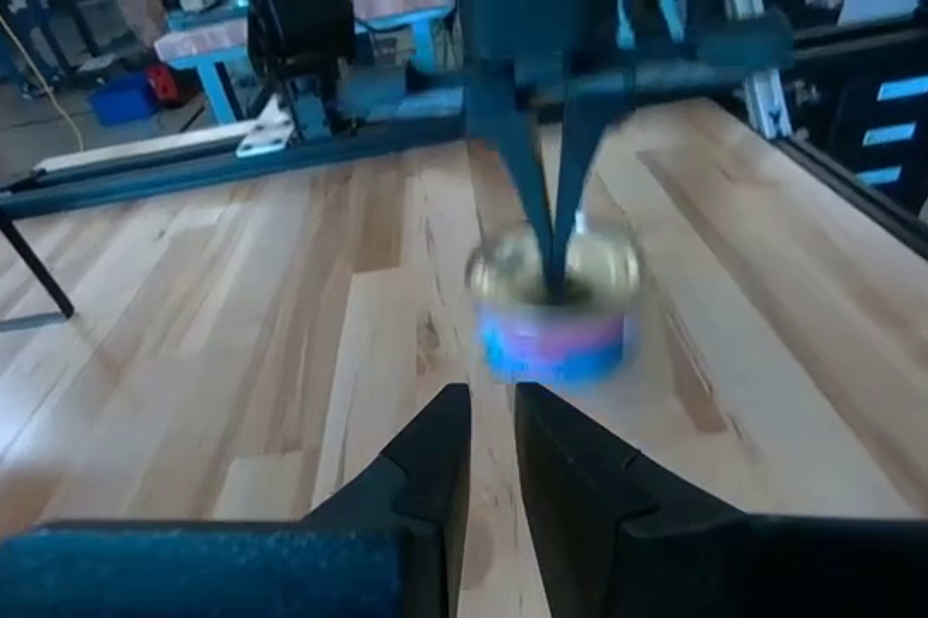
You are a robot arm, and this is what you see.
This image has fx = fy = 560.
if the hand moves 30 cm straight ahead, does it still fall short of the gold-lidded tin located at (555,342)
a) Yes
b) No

b) No

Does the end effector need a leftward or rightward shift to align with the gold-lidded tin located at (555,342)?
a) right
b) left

a) right

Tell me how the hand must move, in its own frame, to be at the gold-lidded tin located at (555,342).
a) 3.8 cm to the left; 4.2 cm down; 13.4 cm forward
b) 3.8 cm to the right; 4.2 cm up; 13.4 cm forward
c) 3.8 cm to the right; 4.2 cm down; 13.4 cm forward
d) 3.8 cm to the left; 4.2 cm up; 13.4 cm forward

c) 3.8 cm to the right; 4.2 cm down; 13.4 cm forward

